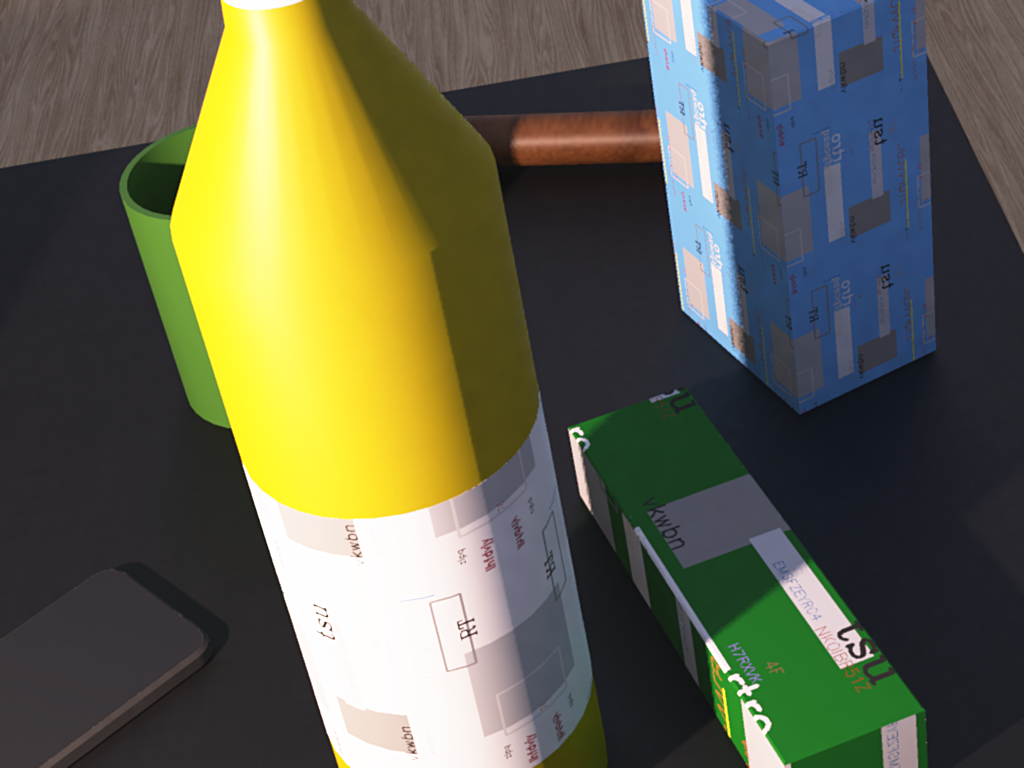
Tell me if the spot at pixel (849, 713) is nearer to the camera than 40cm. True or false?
False.
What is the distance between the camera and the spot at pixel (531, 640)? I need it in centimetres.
59
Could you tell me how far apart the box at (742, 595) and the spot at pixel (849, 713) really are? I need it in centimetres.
6
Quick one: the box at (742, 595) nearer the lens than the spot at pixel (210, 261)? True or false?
False.
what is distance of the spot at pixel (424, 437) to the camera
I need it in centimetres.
53
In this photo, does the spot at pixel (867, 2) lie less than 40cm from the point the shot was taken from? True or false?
False.
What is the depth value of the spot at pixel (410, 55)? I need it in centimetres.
235
